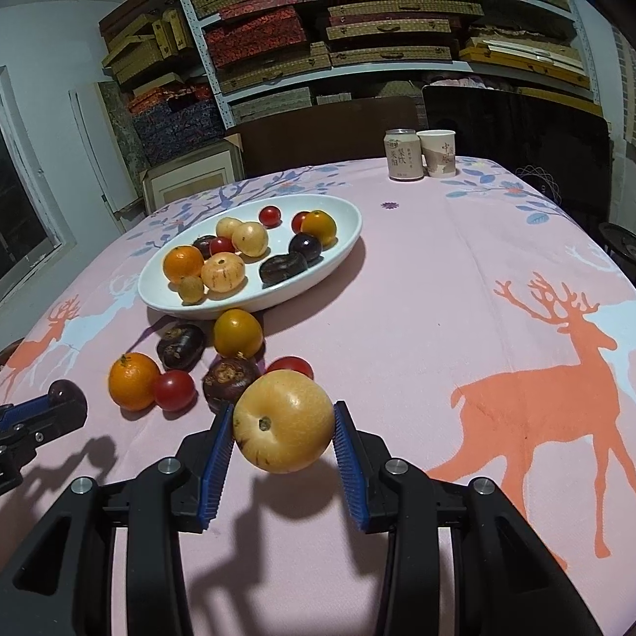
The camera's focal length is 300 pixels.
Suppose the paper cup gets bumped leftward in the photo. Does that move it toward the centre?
yes
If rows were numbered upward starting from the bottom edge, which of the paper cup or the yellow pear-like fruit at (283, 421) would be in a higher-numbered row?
the paper cup
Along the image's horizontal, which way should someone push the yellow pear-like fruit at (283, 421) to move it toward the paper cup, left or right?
right
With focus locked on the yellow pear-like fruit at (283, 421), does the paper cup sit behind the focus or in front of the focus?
behind the focus
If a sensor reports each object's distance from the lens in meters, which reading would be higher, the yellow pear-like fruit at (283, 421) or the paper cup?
the paper cup
